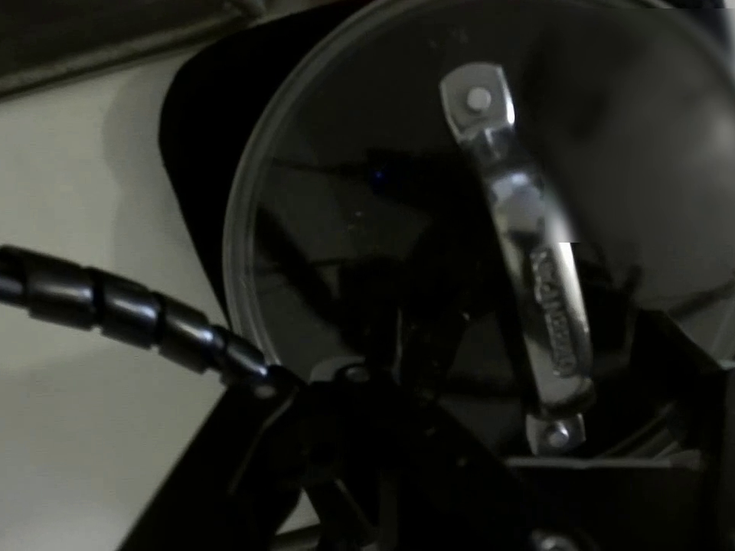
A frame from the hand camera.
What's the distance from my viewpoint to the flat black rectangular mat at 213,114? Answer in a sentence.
From the viewpoint of this photo, the flat black rectangular mat at 213,114 is 16.9 centimetres away.
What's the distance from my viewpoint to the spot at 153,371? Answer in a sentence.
From the viewpoint of this photo, the spot at 153,371 is 20.3 centimetres away.
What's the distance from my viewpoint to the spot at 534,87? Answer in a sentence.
From the viewpoint of this photo, the spot at 534,87 is 15.9 centimetres away.
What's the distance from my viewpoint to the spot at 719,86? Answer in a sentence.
From the viewpoint of this photo, the spot at 719,86 is 15.7 centimetres away.
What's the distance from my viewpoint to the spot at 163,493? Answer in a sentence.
From the viewpoint of this photo, the spot at 163,493 is 8.8 centimetres away.
